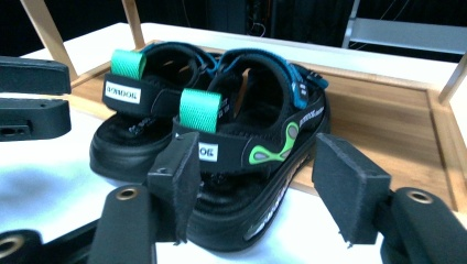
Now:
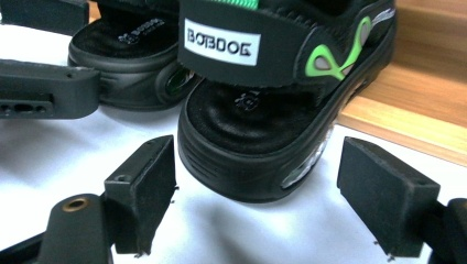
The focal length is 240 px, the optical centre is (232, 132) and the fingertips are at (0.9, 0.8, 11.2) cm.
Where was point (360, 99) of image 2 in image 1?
[307, 169]
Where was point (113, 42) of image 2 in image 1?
[125, 133]
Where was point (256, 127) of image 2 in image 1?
[224, 195]
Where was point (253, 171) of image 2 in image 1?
[222, 227]
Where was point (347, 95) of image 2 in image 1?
[293, 168]
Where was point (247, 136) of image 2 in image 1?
[217, 202]
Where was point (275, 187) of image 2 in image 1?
[239, 239]
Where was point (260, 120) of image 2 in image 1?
[227, 190]
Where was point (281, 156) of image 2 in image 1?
[241, 215]
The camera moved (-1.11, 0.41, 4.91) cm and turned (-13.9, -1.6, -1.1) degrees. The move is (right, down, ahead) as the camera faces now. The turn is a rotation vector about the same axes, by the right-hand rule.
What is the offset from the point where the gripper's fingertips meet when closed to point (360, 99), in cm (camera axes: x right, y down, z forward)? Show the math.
Same point in image 1: (307, 169)
Lens distortion: small
Corrected for the turn = (307, 169) rotated by (13.9, 1.6, 1.1) degrees = (314, 112)
Shift in x = 314 - 360 = -46 px
Pixels from centre = 314 - 232 = 82 px
Depth = (focal length × move right - pixels from centre × move ahead) / shift = (240 × (-1.11) - 82 × 4.91) / (-46) = (-266.4 - 402.62) / (-46) = -669.02 / (-46) = 14.5 cm
Right of the camera = (x - centre x) × depth / focal length = (360 - 232) × 14.5 / 240 = 7.7 cm
Down from the camera = (y - centre y) × depth / focal length = (99 - 132) × 14.5 / 240 = -2.0 cm
From the fingertips = (right, down, depth) - fingertips = (7.7, -2.0, 14.5) - (0.9, 0.8, 11.2) = (6.8, -2.8, 3.3) cm
Would closing now pinch that exact spot? no
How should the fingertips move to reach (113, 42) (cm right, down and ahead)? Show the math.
Same point in image 1: (125, 133)
Lens distortion: small
Corrected for the turn = (125, 133) rotated by (13.9, 1.6, 1.1) degrees = (130, 72)
Shift in y = 72 - 42 = 30 px
Pixels from centre = 72 - 132 = -60 px
Depth = (focal length × move down - pixels from centre × move ahead) / shift = (240 × 0.41 - (-60) × 4.91) / 30 = (98.4 - (-294.6)) / 30 = 393 / 30 = 13.1 cm
Right of the camera = (x - centre x) × depth / focal length = (113 - 232) × 13.1 / 240 = -6.5 cm
Down from the camera = (y - centre y) × depth / focal length = (42 - 132) × 13.1 / 240 = -4.9 cm
From the fingertips = (right, down, depth) - fingertips = (-6.5, -4.9, 13.1) - (0.9, 0.8, 11.2) = (-7.4, -5.7, 1.9) cm
Would closing now pinch that exact spot? no
